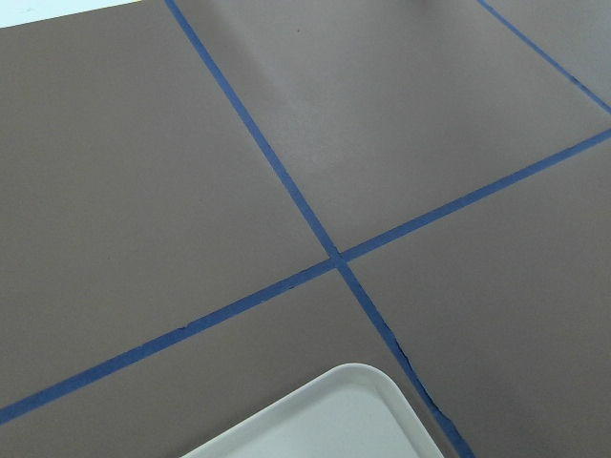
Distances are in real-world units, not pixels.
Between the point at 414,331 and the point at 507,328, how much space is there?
7.8 cm

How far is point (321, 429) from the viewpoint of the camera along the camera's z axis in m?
0.298

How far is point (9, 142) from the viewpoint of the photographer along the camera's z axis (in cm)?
39.1

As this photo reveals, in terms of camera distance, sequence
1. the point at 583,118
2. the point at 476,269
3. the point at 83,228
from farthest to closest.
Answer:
1. the point at 583,118
2. the point at 476,269
3. the point at 83,228

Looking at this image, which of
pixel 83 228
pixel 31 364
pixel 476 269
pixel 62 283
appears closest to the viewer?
pixel 31 364

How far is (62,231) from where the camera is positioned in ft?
1.160

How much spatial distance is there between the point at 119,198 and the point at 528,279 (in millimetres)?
357

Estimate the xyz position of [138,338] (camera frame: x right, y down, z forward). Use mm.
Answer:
(-119, 76, 317)

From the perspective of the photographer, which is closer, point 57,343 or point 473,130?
point 57,343

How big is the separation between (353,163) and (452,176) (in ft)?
0.325

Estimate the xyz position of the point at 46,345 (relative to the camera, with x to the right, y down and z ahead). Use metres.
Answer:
(-0.180, 0.079, 0.307)

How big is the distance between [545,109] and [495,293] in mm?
261

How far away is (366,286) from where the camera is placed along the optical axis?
36.1 cm

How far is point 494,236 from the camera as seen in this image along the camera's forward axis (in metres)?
0.404

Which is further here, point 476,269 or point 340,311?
point 476,269

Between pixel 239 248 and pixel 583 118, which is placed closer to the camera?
pixel 239 248

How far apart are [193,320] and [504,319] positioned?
0.812 ft

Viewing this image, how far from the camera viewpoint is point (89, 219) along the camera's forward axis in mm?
361

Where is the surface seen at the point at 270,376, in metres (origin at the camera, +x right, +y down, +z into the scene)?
(-0.025, 0.103, 0.314)

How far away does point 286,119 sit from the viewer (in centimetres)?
44.8

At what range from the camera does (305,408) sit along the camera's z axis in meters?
0.304

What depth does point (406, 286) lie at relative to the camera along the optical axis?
365 millimetres

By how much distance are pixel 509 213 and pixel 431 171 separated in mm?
83
